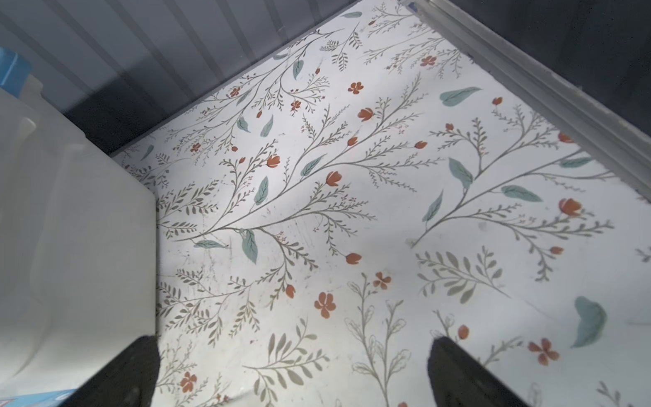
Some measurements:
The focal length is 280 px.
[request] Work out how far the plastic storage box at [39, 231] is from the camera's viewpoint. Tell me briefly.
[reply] Somewhere near 165 mm.
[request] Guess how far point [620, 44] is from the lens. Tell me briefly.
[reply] Looks like 239 mm.
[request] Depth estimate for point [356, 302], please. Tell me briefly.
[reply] Looks like 212 mm.
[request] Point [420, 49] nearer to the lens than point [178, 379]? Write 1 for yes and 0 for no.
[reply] 0
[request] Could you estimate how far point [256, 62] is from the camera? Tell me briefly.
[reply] About 421 mm from the camera.
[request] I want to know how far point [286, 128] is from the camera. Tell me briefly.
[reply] Estimated at 312 mm.
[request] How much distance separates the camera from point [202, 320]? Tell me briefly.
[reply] About 240 mm.
